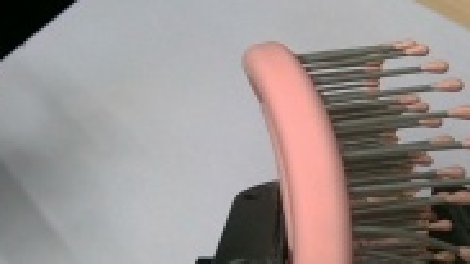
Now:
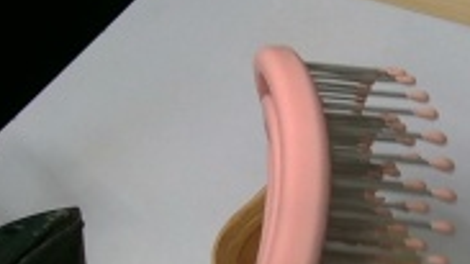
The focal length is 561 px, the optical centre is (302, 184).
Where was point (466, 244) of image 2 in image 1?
out of view
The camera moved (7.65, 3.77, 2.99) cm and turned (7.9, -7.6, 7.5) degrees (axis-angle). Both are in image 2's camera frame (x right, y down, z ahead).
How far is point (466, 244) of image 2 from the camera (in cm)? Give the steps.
Match in image 1: out of view, so can't triangulate
Estimated depth ≈ 29.5 cm
